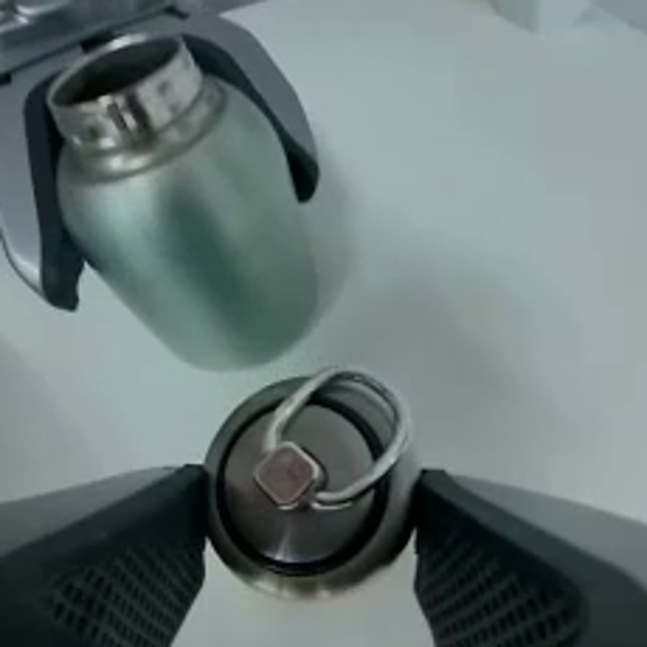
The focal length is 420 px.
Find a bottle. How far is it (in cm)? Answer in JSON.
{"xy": [181, 206], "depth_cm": 10.4}
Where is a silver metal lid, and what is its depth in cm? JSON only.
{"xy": [136, 85], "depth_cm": 8.8}
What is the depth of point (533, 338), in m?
0.162
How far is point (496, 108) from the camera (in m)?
0.256
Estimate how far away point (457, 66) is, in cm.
29.4
